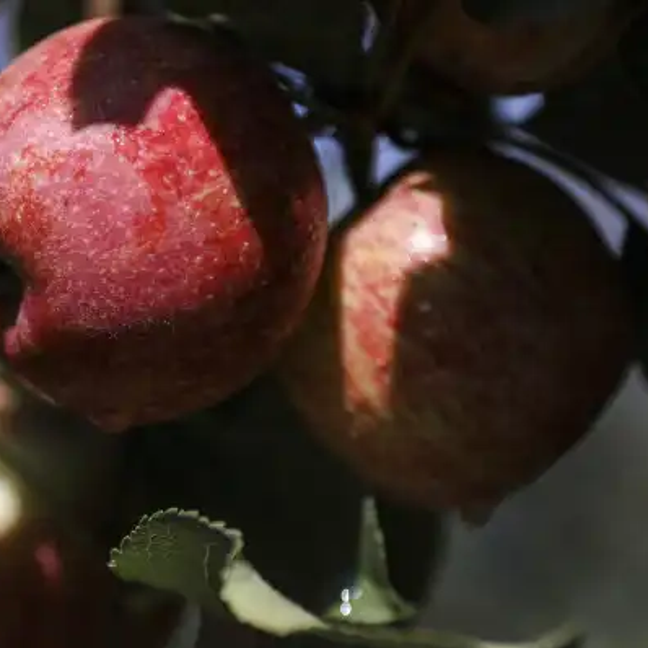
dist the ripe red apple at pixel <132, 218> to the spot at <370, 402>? Around 60 mm, point to point.
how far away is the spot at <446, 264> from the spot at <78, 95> About 74 mm apart.
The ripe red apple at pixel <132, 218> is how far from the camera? 404 mm, roughly.
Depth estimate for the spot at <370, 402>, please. 434 mm.
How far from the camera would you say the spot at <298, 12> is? Looks like 430 mm.
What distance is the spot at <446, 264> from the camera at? 435 mm, roughly.
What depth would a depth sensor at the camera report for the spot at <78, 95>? The depth is 411 mm.
